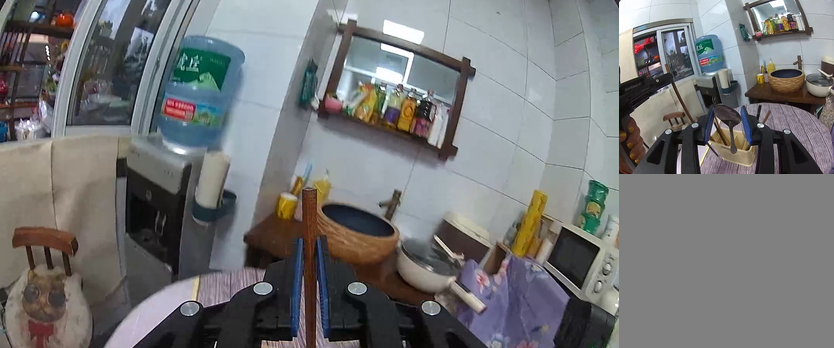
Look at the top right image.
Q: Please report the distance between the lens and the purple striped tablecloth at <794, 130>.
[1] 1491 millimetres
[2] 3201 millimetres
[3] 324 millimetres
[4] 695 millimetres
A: 3
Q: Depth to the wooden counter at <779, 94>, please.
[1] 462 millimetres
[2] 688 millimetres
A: 2
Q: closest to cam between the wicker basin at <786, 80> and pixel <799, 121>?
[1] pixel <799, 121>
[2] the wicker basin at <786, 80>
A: 1
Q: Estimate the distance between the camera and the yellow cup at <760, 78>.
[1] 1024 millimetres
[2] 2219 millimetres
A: 1
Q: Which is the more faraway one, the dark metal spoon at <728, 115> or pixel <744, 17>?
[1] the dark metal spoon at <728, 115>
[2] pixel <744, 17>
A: 2
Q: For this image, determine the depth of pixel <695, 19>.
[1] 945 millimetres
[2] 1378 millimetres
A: 1
